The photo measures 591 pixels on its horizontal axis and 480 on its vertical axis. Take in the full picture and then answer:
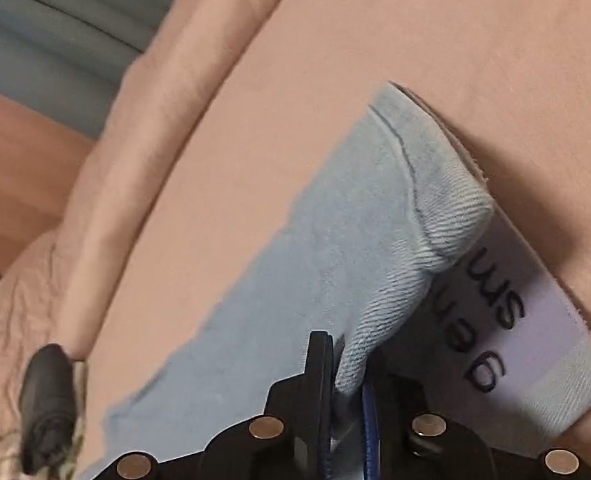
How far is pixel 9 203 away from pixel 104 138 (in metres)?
0.537

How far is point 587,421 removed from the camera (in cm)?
9.9

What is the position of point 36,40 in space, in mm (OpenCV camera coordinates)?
(-794, -580, 1021)

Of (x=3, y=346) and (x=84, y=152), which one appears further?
(x=84, y=152)

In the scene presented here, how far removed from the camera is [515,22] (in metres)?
0.171

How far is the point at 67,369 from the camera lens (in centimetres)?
68.5

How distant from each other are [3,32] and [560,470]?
1464mm

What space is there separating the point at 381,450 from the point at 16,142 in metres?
1.506

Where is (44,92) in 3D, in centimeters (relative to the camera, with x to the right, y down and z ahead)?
(-79.3, -44.7, 112.5)

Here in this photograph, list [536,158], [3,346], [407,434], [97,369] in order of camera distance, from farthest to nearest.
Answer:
[3,346]
[97,369]
[536,158]
[407,434]

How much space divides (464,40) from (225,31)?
0.379 meters

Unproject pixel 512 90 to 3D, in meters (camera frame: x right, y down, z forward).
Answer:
(0.094, -0.066, 0.163)

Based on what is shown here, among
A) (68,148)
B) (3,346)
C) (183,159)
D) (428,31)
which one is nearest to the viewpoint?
(428,31)

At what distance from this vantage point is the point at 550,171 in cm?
13.8

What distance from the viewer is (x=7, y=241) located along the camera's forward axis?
137.4 centimetres

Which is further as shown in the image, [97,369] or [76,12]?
[76,12]

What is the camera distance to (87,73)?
1135mm

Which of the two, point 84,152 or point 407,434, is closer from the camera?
point 407,434

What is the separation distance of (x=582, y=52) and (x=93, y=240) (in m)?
0.689

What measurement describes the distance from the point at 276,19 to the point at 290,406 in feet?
1.556

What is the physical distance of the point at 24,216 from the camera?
1346 millimetres

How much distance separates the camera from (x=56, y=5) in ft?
3.210

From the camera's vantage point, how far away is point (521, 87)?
0.160 metres
